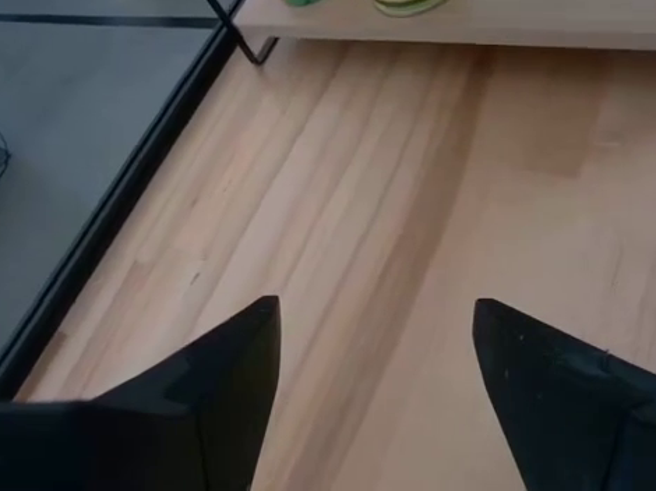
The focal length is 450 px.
> Vertical offset of the shelf board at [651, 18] w.r.t. gripper axis, tool frame. Give it in inches.
3.5 inches up.
> how far ahead of the gripper tips is the shelf board along its axis
Give it in inches.
7.0 inches.
> What lateral offset separates the shelf board from the gripper's fingertips in inches?
6.2 inches to the right.
